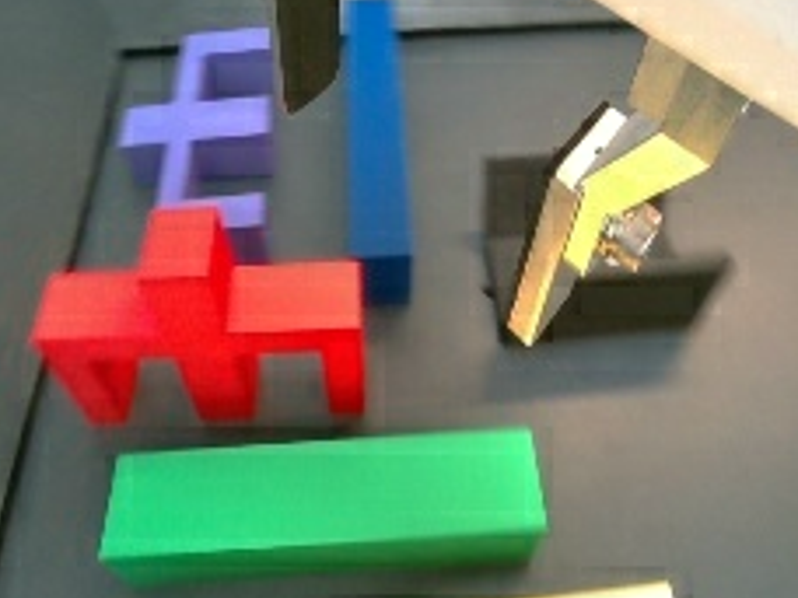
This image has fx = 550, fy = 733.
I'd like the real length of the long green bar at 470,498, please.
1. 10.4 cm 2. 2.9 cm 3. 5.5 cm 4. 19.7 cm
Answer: 4.
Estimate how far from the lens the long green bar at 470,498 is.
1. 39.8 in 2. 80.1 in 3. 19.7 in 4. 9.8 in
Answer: 4.
